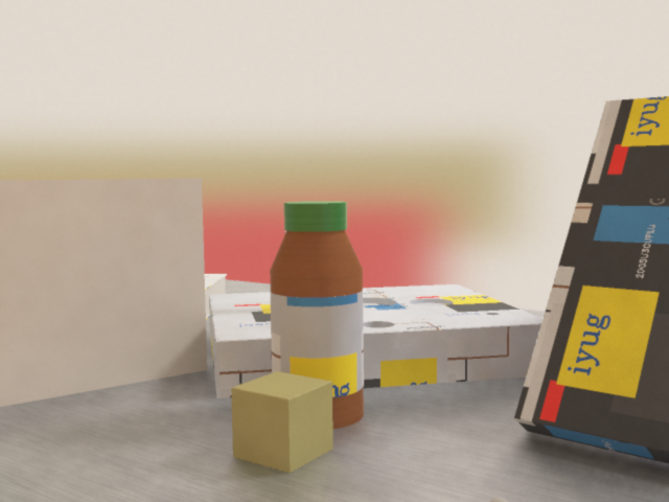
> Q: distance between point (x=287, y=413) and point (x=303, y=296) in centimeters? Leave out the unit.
6.2
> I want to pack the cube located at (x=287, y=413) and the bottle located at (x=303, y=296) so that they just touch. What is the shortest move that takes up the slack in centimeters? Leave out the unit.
1.2
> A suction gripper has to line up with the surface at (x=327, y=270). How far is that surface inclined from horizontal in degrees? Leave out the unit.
68
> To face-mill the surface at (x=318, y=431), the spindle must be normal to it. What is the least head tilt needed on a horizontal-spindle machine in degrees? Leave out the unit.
0
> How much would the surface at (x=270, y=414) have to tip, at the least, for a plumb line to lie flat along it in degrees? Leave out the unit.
0
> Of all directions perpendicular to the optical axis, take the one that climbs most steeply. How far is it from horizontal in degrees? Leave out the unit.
84
